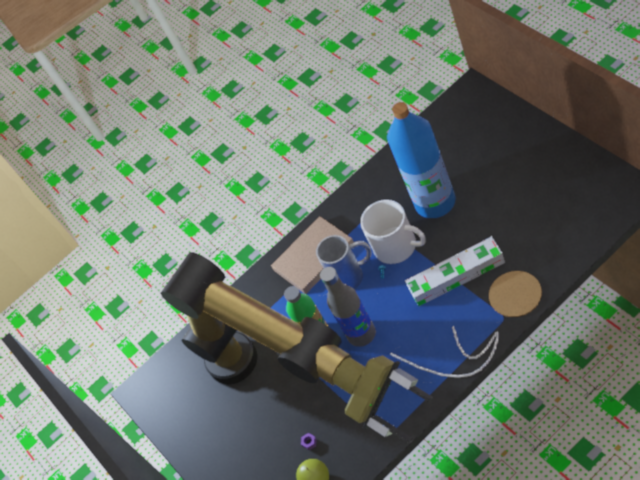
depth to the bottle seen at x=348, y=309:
2.13m
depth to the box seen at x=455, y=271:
2.22m
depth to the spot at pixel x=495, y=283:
2.22m
